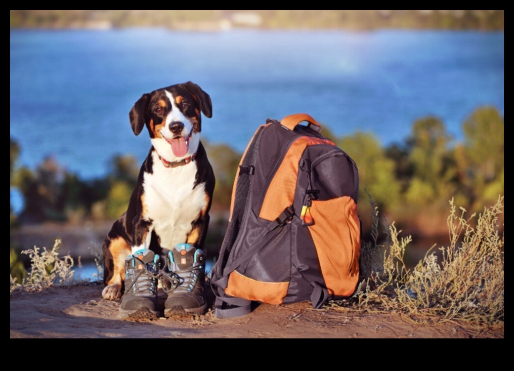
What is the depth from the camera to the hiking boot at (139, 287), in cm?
356.8
